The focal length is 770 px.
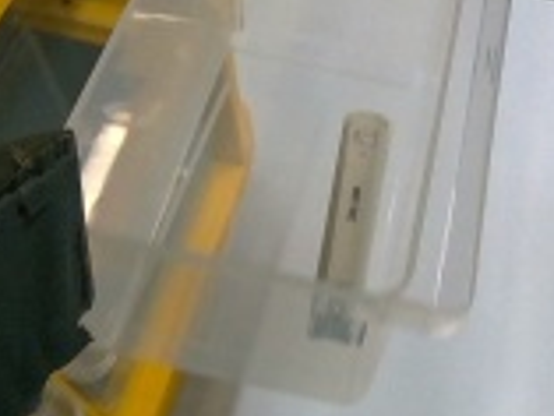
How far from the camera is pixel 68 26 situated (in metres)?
0.260

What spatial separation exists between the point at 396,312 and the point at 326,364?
50 millimetres

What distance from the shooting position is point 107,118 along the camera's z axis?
0.551 feet

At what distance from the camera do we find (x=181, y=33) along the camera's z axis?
0.662 feet

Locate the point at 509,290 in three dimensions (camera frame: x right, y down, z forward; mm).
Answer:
(104, 37, 336)

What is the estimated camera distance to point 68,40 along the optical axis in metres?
0.258

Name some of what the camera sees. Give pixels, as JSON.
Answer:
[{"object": "small pale cylinder", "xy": [351, 206]}, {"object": "clear drawer", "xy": [379, 68]}]

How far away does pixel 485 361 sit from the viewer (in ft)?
1.055

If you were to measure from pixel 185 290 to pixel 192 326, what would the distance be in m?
0.022

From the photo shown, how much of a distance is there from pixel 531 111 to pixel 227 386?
0.656 ft

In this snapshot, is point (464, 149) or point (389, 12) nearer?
point (464, 149)

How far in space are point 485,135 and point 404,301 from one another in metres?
0.043

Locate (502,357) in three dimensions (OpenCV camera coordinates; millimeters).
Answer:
(96, 64, 322)

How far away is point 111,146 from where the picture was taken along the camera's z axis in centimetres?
17.4

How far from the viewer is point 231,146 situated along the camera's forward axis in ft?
1.086

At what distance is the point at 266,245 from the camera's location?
1.161ft
